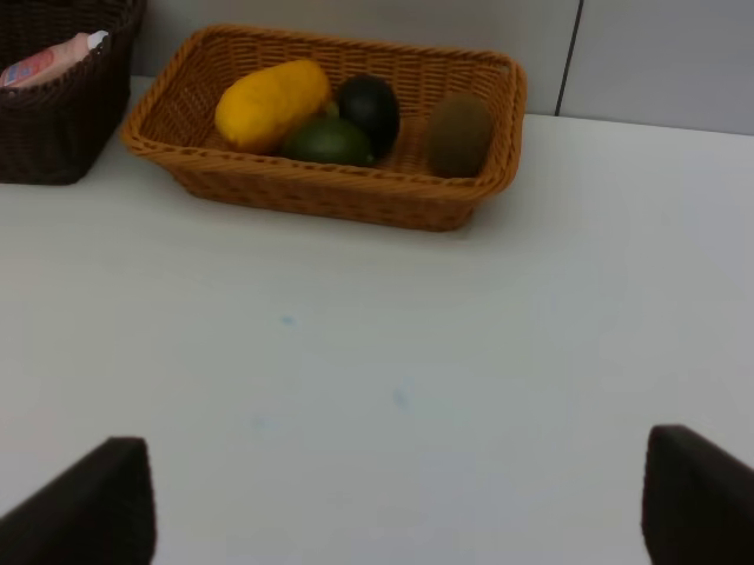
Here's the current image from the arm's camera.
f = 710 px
1. Compute the real length of the orange-tan basket.
29.9cm
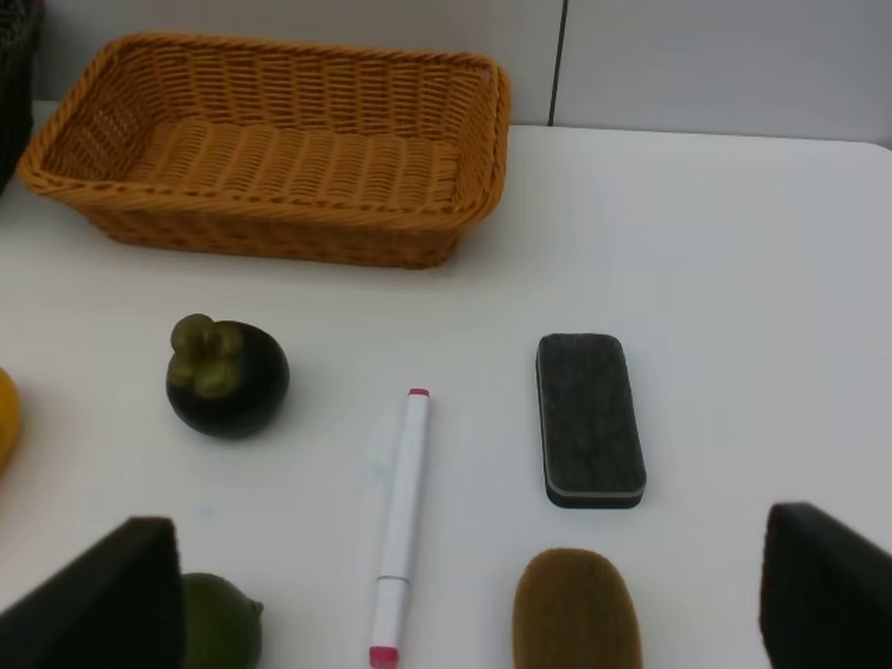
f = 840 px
2. Compute the real length of the shallow orange-tan wicker basket.
29.8cm
